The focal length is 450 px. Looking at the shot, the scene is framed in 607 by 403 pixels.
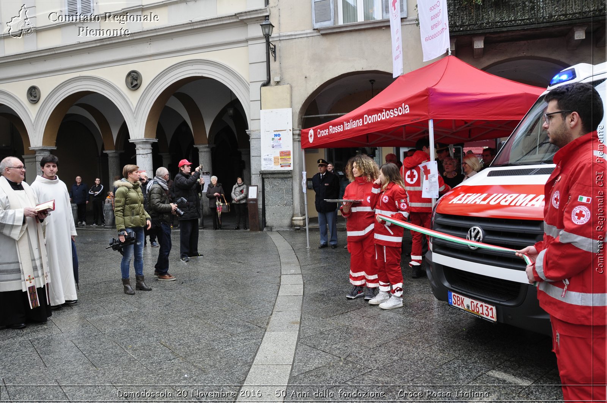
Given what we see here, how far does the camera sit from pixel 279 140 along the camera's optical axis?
12922mm

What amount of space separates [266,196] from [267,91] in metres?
3.02

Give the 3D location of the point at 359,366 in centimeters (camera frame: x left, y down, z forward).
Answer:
(-44, 131, 357)

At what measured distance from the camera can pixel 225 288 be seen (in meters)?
6.38

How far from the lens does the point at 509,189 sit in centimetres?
363

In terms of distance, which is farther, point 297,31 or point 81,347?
point 297,31

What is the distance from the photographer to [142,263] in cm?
660

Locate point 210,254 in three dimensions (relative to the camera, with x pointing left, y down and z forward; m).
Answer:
(1.92, 1.09, 9.30)

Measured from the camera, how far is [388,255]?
5.06 meters

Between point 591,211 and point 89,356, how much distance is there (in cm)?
399

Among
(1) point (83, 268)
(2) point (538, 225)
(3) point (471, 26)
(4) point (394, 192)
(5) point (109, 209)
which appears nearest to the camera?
(2) point (538, 225)

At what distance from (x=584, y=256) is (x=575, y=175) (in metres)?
0.36

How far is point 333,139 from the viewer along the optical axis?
7883 mm

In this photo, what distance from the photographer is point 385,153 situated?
51.6ft

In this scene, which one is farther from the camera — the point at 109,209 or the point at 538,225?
the point at 109,209

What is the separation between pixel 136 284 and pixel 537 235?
5.38 metres

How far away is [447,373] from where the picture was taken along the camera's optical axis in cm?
338

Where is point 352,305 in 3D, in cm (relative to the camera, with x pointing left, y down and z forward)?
(-58, 122, 531)

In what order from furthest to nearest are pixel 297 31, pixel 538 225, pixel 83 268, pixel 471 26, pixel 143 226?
1. pixel 297 31
2. pixel 471 26
3. pixel 83 268
4. pixel 143 226
5. pixel 538 225

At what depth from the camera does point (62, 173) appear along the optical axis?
68.5 ft

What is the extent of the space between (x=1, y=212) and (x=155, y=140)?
10.6 metres

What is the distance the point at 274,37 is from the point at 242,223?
18.3ft

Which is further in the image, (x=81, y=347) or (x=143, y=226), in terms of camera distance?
(x=143, y=226)
